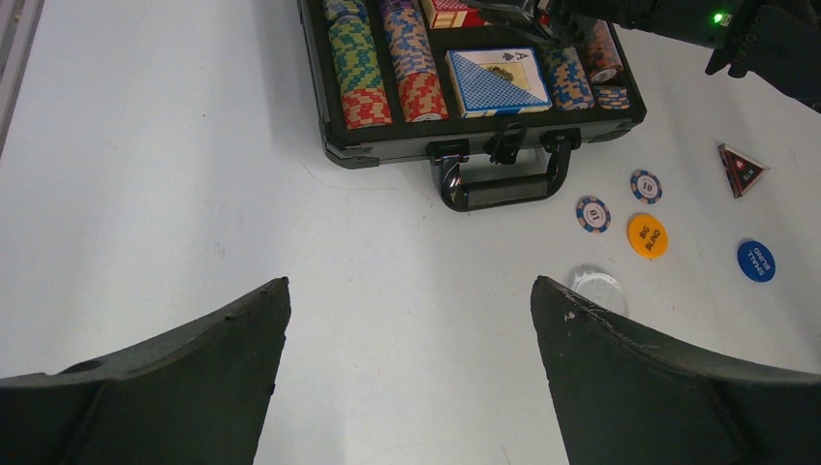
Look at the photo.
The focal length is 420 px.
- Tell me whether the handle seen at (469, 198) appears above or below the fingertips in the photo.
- The handle seen at (469, 198) appears above the fingertips in the photo.
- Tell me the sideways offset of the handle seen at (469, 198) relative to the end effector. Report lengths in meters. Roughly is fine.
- About 0.05 meters right, I think.
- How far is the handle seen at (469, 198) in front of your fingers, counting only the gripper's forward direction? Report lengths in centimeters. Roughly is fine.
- About 20 centimeters.
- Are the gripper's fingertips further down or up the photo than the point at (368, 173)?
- In the photo, the gripper's fingertips appear further down.
